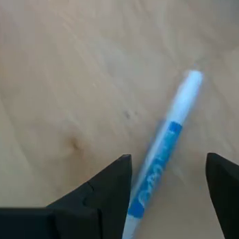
Query: What distance is the blue-and-white marker located at <161, 148> from the robot's fingertips (mm)?
Result: 9 millimeters
